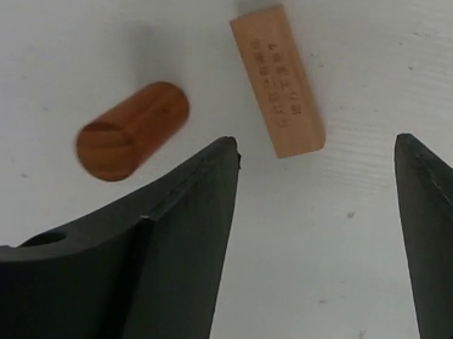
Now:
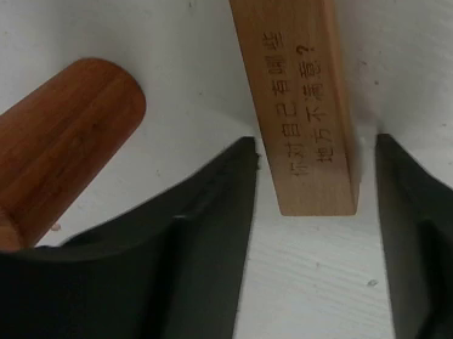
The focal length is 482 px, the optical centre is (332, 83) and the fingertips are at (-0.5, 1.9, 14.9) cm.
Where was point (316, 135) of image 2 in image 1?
[289, 97]
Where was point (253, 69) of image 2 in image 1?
[247, 62]
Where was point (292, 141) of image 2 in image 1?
[275, 104]
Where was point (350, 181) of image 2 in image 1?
[314, 125]
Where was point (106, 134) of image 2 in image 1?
[169, 115]
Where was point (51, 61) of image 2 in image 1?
[131, 87]
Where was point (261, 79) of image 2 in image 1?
[253, 67]
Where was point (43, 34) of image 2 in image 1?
[127, 72]
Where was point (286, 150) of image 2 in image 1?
[273, 110]
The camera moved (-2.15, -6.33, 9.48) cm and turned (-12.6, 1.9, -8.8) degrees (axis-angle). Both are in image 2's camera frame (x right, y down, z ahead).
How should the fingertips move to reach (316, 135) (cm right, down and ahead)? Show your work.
Match in image 1: (289, 97)
Lens distortion: small
Corrected for the turn = (289, 97) rotated by (12.6, -1.9, 8.8) degrees = (278, -18)
Disparity in y = -18 - 135 = -153 px
Pixels from centre = -18 - 83 = -101 px
Depth = (focal length × move down - pixels from centre × move ahead) / disparity = (482 × (-6.33) - (-101) × 9.48) / (-153) = (-3051.06 - (-957.48)) / (-153) = -2093.58 / (-153) = 13.7 cm
Right of the camera = (x - centre x) × depth / focal length = (316 - 332) × 13.7 / 482 = -0.5 cm
Down from the camera = (y - centre y) × depth / focal length = (135 - 83) × 13.7 / 482 = 1.5 cm
Offset = (right, down, depth) - fingertips = (-0.5, 1.5, 13.7) - (-0.5, 1.9, 14.9) = (0.0, -0.4, -1.2) cm
Between the fingers? maybe
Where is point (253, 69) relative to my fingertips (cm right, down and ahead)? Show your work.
Match in image 1: (247, 62)
Lens distortion: small
Corrected for the turn = (247, 62) rotated by (12.6, -1.9, 8.8) degrees = (240, -62)
Disparity in y = -62 - 69 = -131 px
Pixels from centre = -62 - 83 = -145 px
Depth = (focal length × move down - pixels from centre × move ahead) / disparity = (482 × (-6.33) - (-145) × 9.48) / (-131) = (-3051.06 - (-1374.6)) / (-131) = -1676.46 / (-131) = 12.8 cm
Right of the camera = (x - centre x) × depth / focal length = (253 - 332) × 12.8 / 482 = -2.1 cm
Down from the camera = (y - centre y) × depth / focal length = (69 - 83) × 12.8 / 482 = -0.4 cm
Offset = (right, down, depth) - fingertips = (-2.1, -0.4, 12.8) - (-0.5, 1.9, 14.9) = (-1.6, -2.3, -2.1) cm
Between the fingers? no
